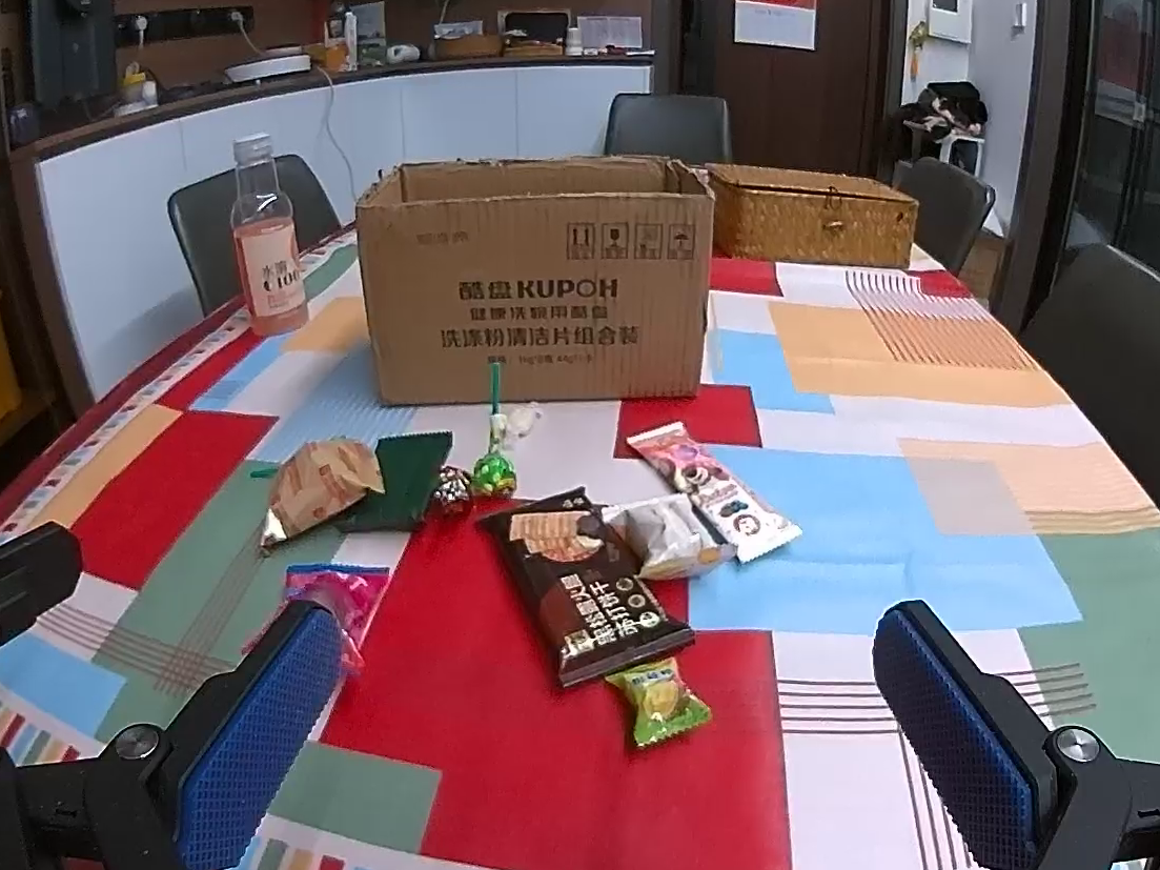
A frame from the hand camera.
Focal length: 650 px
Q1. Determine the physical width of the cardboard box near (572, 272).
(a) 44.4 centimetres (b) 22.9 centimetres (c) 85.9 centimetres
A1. b

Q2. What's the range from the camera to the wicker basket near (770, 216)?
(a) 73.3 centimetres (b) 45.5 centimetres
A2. a

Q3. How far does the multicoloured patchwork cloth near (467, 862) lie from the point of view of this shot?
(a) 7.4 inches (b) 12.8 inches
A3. a

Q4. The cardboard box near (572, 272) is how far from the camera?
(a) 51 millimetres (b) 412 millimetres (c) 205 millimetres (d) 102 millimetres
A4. b

